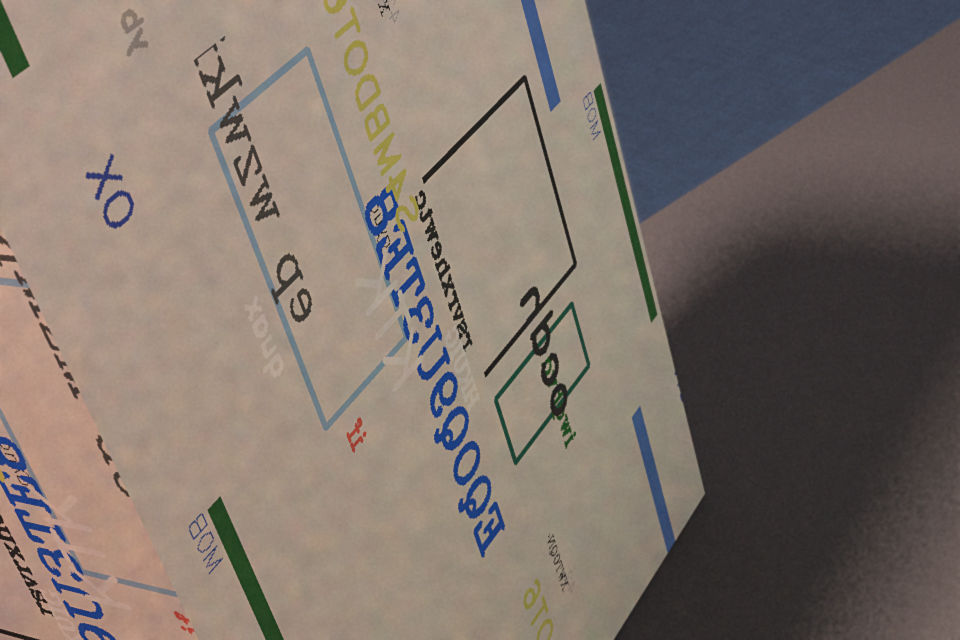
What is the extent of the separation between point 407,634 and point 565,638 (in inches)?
2.55

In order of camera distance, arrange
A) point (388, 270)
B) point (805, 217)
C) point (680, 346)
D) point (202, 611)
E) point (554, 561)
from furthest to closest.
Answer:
point (805, 217) → point (680, 346) → point (554, 561) → point (388, 270) → point (202, 611)

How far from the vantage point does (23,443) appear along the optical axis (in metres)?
0.27

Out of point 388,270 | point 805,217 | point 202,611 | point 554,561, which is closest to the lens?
point 202,611

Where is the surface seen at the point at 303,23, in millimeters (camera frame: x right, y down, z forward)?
(-31, -51, 289)

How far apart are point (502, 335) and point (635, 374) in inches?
2.44

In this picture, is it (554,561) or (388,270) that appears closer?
(388,270)

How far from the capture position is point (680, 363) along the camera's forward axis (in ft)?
1.62

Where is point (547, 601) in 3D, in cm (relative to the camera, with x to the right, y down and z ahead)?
(1.5, 6.4, 37.7)

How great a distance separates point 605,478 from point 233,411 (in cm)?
13.5

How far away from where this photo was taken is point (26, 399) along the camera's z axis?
262 mm

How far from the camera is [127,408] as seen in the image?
0.857 feet

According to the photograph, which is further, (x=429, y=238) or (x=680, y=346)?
(x=680, y=346)

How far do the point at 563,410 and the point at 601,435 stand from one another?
2.0cm

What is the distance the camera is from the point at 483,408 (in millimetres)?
348

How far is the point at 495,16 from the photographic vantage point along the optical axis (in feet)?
1.11

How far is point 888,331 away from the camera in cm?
48.2

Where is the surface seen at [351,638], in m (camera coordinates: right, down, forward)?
(-0.024, 0.060, 0.316)

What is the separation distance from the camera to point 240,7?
0.28 metres

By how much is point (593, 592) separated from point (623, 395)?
0.05 meters

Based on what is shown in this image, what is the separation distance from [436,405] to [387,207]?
4.4cm

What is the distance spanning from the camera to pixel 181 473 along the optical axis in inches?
10.74

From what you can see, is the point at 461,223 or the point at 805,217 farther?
the point at 805,217
